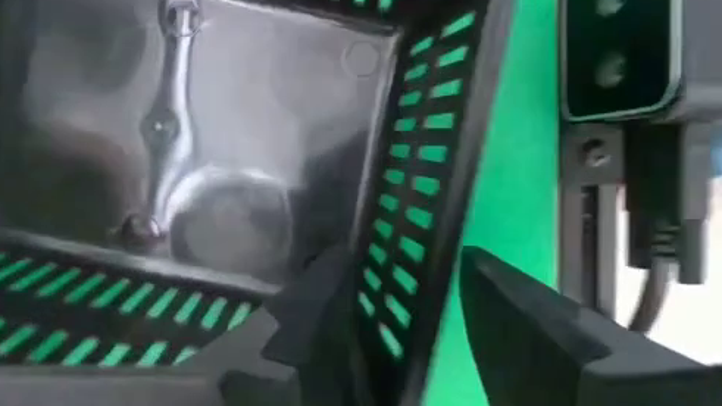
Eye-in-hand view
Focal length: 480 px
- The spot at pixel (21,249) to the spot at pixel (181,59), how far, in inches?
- 2.7 inches
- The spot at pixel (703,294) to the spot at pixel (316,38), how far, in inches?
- 5.6 inches
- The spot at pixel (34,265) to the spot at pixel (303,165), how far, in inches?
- 3.1 inches
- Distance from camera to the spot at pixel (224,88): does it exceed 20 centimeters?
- No
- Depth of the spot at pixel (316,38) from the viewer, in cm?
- 13.0 centimeters
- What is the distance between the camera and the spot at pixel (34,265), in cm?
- 13.0 centimeters
